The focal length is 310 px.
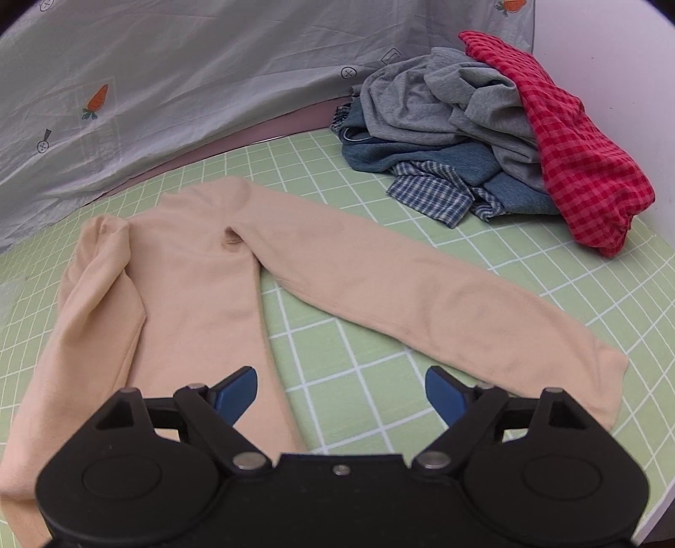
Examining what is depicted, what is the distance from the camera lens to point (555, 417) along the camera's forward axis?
7.2cm

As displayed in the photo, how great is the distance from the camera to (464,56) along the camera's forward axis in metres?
0.30

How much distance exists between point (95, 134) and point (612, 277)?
2.596 ft

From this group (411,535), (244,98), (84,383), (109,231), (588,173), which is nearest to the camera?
(411,535)

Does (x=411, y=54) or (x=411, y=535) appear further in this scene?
(x=411, y=54)

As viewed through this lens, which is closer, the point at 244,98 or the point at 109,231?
the point at 109,231

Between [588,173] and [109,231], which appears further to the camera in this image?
[109,231]

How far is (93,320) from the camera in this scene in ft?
0.75

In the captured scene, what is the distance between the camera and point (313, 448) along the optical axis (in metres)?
0.18

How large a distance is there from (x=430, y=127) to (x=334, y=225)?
179 mm

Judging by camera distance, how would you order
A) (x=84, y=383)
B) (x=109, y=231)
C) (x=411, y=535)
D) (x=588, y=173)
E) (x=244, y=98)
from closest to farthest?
(x=411, y=535) → (x=84, y=383) → (x=588, y=173) → (x=109, y=231) → (x=244, y=98)

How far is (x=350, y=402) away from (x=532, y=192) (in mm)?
299

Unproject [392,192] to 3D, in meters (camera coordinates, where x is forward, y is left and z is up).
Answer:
(0.351, -0.057, 0.116)

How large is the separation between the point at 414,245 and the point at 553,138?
0.19m

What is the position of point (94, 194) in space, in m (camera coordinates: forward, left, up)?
(0.432, 0.470, 0.185)

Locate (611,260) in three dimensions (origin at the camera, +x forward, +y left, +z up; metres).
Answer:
(0.271, -0.315, 0.037)

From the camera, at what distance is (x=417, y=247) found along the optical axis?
0.957 ft

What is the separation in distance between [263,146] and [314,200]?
0.723 feet

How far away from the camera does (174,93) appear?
400 millimetres

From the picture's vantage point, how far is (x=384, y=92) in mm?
411

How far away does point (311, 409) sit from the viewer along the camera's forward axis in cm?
19.7

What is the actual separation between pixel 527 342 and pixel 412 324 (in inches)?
3.76

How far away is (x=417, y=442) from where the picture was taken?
0.582ft
